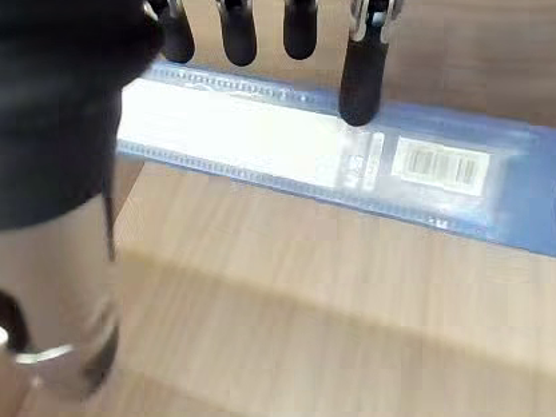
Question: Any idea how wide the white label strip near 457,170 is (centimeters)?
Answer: 1.5 centimeters

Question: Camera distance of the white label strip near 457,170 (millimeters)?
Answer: 148 millimeters

